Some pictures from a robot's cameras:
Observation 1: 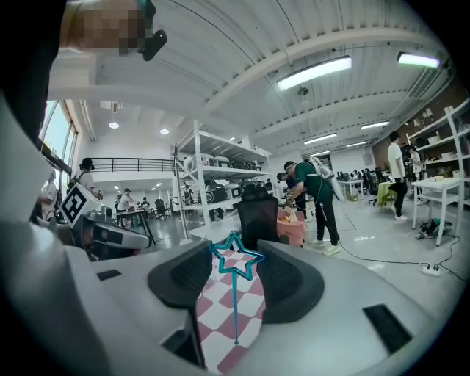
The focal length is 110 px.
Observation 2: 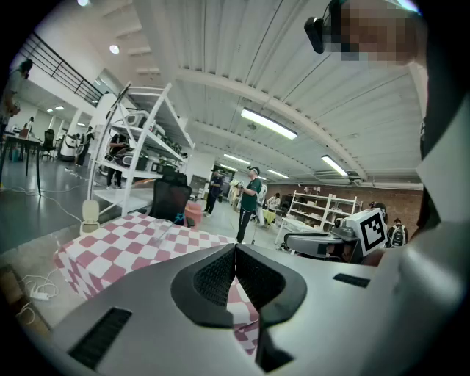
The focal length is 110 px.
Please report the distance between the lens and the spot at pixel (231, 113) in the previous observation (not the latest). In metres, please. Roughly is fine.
2.3 meters.

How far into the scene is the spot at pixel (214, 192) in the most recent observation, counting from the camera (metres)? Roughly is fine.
3.7 meters.

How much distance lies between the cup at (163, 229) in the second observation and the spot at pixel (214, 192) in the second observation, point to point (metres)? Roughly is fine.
3.1 meters.

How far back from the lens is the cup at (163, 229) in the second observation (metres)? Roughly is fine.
0.6 meters.

